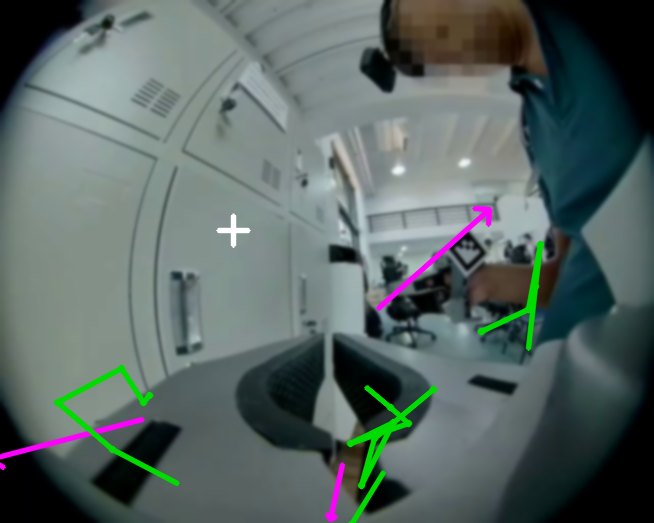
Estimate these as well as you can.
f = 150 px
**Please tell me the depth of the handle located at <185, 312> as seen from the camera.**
15.7 cm

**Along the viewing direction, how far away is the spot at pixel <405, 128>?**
338.7 cm

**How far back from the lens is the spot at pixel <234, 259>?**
24.7 cm

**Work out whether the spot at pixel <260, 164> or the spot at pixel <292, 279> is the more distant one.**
The spot at pixel <292, 279>

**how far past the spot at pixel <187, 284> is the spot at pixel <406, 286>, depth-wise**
10.3 cm

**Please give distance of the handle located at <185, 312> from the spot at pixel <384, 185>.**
716.2 cm

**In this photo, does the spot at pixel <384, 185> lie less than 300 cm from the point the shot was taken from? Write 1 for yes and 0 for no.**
0

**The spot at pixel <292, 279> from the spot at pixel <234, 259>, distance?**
18.7 cm

